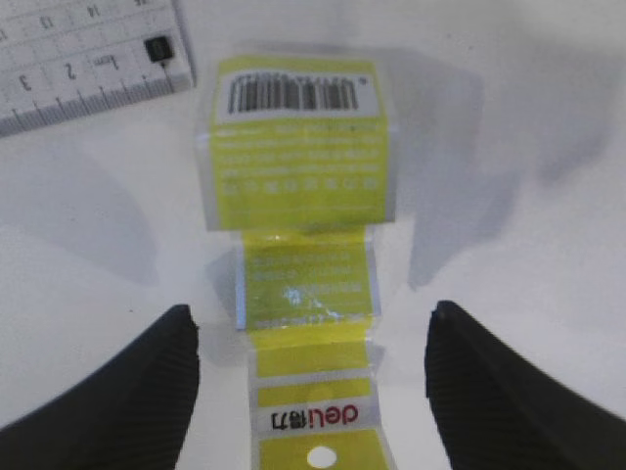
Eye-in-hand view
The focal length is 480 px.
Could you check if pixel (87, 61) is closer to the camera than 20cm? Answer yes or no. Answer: Yes.
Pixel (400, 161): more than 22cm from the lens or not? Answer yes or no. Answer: No.
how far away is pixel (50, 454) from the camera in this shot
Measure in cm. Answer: Around 6.2cm.
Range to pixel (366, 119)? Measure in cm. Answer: It's 9.1cm away.
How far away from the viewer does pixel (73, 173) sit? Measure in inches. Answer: Estimated at 4.8in.
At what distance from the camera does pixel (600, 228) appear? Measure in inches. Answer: Maybe 5.4in.
